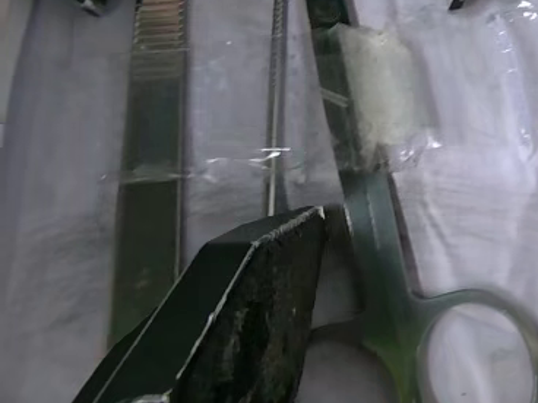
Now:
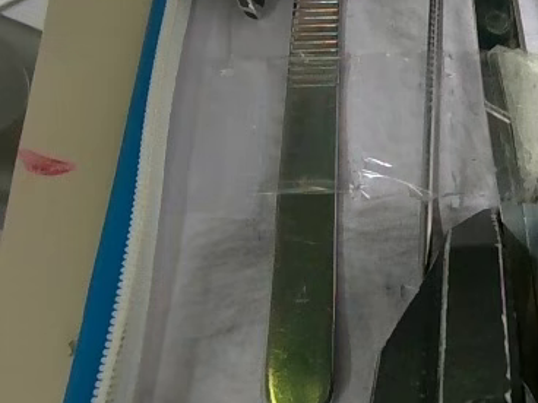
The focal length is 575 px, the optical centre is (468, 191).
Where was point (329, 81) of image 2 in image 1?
[172, 72]
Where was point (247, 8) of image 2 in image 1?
[84, 4]
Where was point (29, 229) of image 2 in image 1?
out of view
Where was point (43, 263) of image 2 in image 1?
out of view
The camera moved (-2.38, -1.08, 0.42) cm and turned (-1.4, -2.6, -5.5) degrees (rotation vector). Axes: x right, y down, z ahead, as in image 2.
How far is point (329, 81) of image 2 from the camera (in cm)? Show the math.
In image 1: (172, 72)
Lens distortion: small
Without the rotation = (172, 72) rotated by (1.4, 2.6, 5.5) degrees = (216, 34)
Shift in x = 216 - 329 = -113 px
Pixels from centre = 216 - 468 = -252 px
Depth = (focal length × move right - pixels from centre × move ahead) / shift = (575 × (-2.38) - (-252) × 0.42) / (-113) = (-1368.5 - (-105.84)) / (-113) = -1262.66 / (-113) = 11.2 cm
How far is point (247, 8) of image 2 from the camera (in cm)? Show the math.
In image 1: (84, 4)
Lens distortion: too large to triangulate
Estimated depth ≈ 11.4 cm
